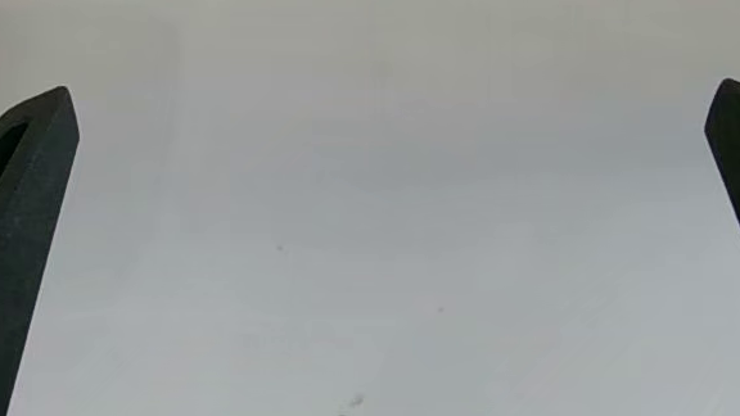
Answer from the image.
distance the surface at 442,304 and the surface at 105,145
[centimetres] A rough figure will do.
Close to 18 cm.
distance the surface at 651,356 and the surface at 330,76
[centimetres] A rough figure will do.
Close to 21 cm.
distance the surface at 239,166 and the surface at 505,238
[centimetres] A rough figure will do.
Close to 13 cm.
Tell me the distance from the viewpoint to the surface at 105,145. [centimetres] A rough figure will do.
It's roughly 39 cm from the lens.
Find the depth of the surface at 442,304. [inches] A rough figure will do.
About 13 in.
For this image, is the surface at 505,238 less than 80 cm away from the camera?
yes
